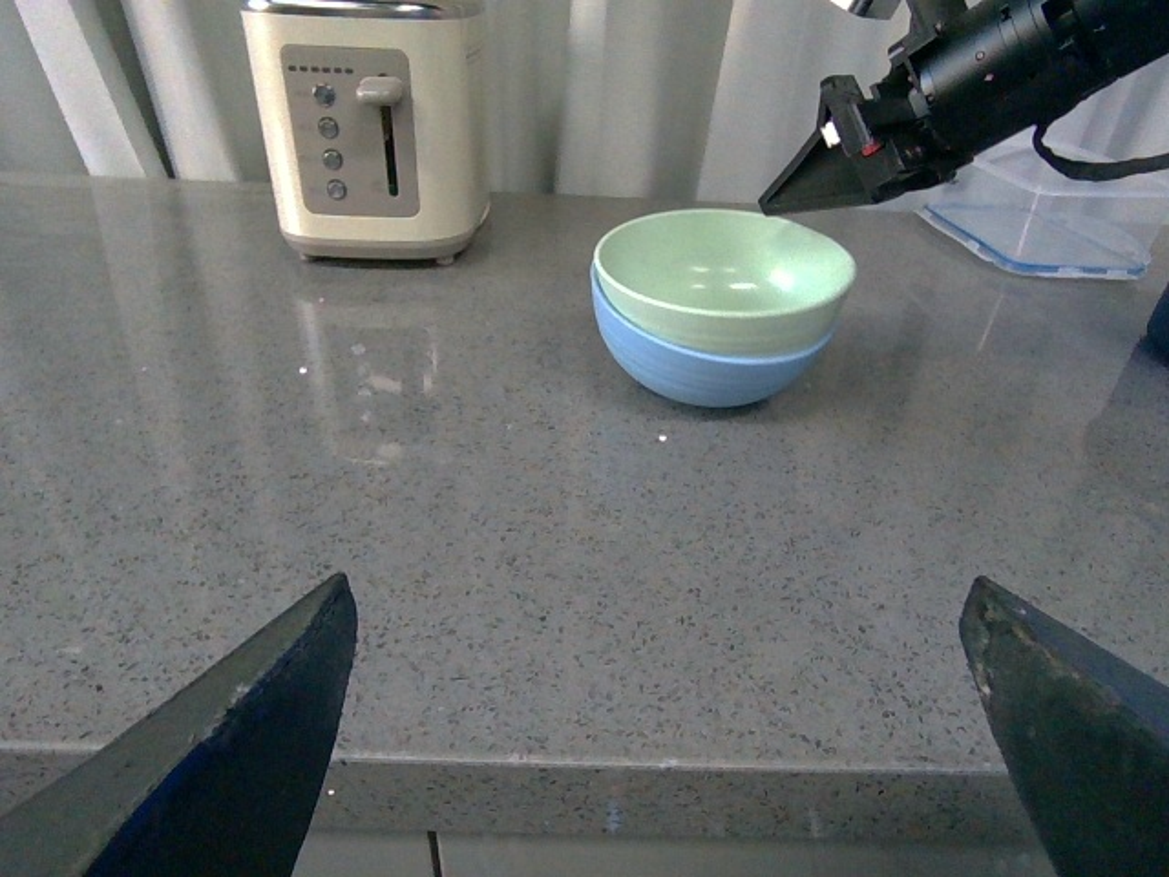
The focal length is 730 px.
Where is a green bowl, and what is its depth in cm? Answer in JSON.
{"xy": [720, 282], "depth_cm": 45.5}
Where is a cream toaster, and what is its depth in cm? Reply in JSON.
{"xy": [368, 83], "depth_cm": 47.8}
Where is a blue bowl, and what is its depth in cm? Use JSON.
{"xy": [687, 375], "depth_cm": 37.2}
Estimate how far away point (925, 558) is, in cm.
30.8
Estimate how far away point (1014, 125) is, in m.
0.342
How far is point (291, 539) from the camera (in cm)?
29.9
